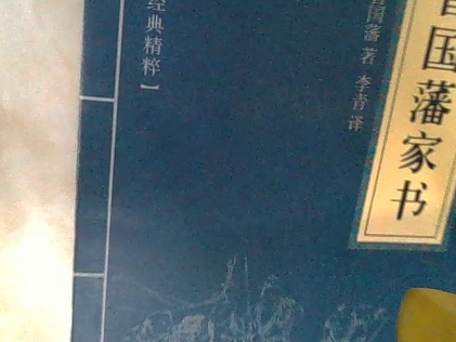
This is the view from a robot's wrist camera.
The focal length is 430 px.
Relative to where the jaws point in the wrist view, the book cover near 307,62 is four centimetres up.
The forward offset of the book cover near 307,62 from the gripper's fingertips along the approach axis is five centimetres.
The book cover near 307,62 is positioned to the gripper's right.
